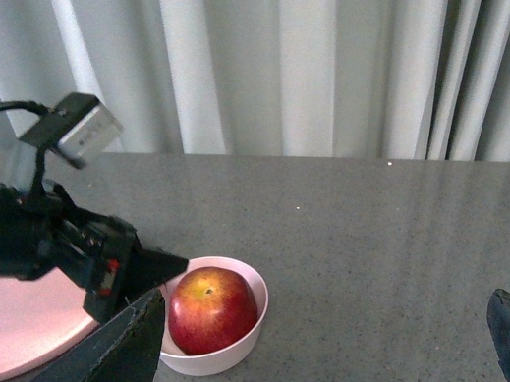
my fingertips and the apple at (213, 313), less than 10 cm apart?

no

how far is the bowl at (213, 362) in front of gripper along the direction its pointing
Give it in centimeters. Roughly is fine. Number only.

15

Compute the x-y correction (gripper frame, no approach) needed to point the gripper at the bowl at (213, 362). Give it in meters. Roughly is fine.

left by 0.08, then down by 0.21

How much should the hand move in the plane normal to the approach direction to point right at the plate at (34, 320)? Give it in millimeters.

left by 279, then down by 230

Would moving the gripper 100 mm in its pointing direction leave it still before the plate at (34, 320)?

yes

